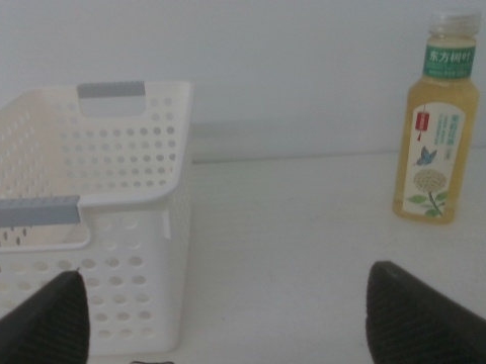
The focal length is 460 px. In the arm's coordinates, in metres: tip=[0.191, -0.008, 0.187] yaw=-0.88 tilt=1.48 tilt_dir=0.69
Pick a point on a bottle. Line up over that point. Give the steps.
Bottle: pixel (442, 95)
Where the gripper would land: below the image
Gap right in the image ≈ 0.200 m
Gap up in the image ≈ 0.307 m
Image right, in the arm's axes = (cos(yaw), sin(yaw)) = (cos(-0.88), sin(-0.88)) = (0.637, -0.771)
Image up, in the arm's axes = (-sin(yaw), cos(yaw)) = (0.771, 0.637)
Move = gap right * image right + gap up * image up = 0.200 * (0.637, -0.771) + 0.307 * (0.771, 0.637) = (0.364, 0.041) m
Target = tip + move = (0.191, -0.008) + (0.364, 0.041) = (0.555, 0.033) m
Length of the move = sqrt(0.364^2 + 0.041^2) = 0.366 m
Already lined up (within 0.02 m)? 0.366 >= 0.02, so no
